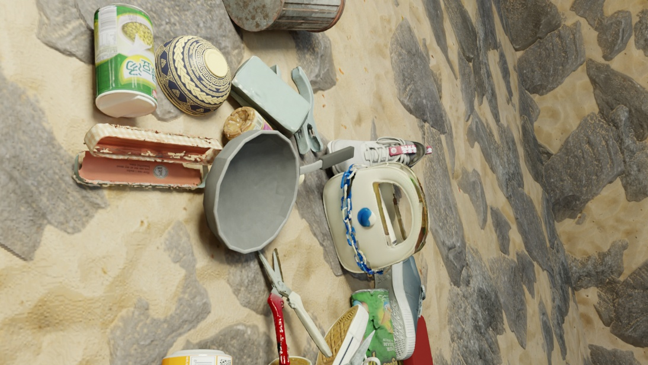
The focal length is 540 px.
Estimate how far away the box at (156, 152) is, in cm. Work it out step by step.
Edge pixels: (78, 153), (208, 170)
True span ≈ 16.2 cm
Span in pixels = √((208 − 78)² + (170 − 153)²) = 131 px
Distance from the camera = focal length × true span ÷ span in pixels = 540 × 16.2 ÷ 131 = 66.8 cm
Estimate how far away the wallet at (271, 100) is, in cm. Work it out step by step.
Edge pixels: (236, 71), (306, 116)
True span ≈ 13.5 cm
Span in pixels = √((306 − 236)² + (116 − 71)²) = 83 px
Distance from the camera = focal length × true span ÷ span in pixels = 540 × 13.5 ÷ 83 = 87.8 cm
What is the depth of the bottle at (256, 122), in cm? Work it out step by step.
Edge pixels: (223, 124), (305, 175)
True span ≈ 15.2 cm
Span in pixels = √((305 − 223)² + (175 − 124)²) = 97 px
Distance from the camera = focal length × true span ÷ span in pixels = 540 × 15.2 ÷ 97 = 84.6 cm
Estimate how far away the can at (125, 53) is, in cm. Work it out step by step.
Edge pixels: (124, 4), (126, 117)
True span ≈ 13.7 cm
Span in pixels = √((126 − 124)² + (117 − 4)²) = 113 px
Distance from the camera = focal length × true span ÷ span in pixels = 540 × 13.7 ÷ 113 = 65.5 cm
